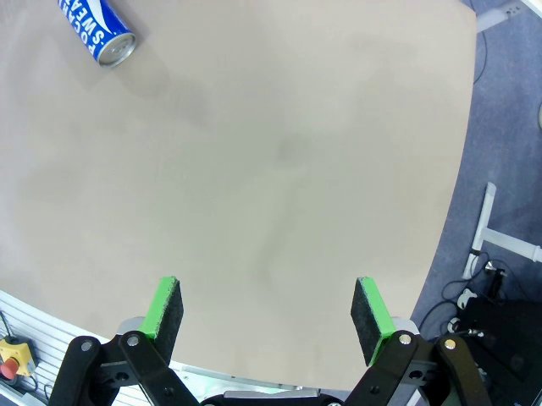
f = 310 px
Question: Depth check: is the point at x=356, y=214 in front of the floor at x=483, y=279 from the camera's point of view?
A) Yes
B) No
Answer: A

Question: what depth is the point at x=222, y=217 at
A) 17 centimetres
B) 34 centimetres
C) 66 centimetres
D) 9 centimetres
Answer: B

Question: Estimate how far from the lens the point at x=446, y=267 is.
A) 281 centimetres
B) 61 centimetres
C) 29 centimetres
D) 131 centimetres
Answer: D

Question: The point at x=112, y=268 is how far from the camera?
A) 120 centimetres
B) 64 centimetres
C) 226 centimetres
D) 34 centimetres
Answer: D

Question: In three-dimensional space, how far apart are the point at x=289, y=130 and the floor at x=483, y=279?
A) 155 centimetres
B) 317 centimetres
Answer: A

Question: Based on this photo, what's the distance between the point at x=415, y=266 and the point at x=356, y=214?
A) 11 centimetres
B) 19 centimetres
C) 7 centimetres
D) 4 centimetres
Answer: A

